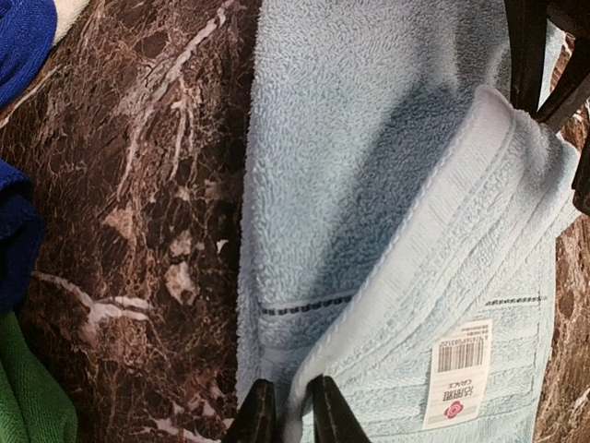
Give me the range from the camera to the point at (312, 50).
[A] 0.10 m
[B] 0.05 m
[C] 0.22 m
A
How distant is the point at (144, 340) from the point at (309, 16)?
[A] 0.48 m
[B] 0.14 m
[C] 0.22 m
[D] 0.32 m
B
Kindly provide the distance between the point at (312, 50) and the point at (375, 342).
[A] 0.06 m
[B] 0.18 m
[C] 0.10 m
C
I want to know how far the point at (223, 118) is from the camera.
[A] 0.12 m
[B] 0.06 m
A
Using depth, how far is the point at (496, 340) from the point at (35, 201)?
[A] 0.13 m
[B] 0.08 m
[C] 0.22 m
C
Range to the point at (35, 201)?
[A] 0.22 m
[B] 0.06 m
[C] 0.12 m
C
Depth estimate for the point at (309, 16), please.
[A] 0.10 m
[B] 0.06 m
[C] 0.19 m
A
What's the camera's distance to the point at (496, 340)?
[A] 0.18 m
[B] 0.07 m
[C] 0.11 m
C
